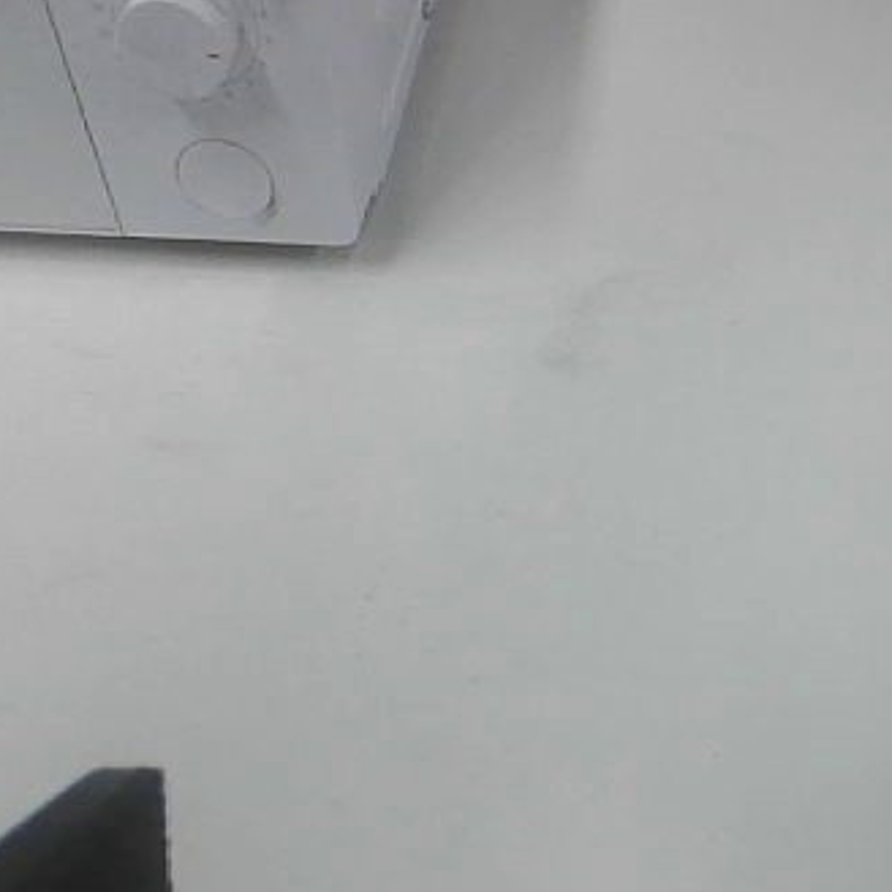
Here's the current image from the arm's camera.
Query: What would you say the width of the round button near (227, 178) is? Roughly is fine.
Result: It measures about 0.04 meters.
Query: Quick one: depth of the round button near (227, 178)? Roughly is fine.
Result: 0.51 meters from the camera.
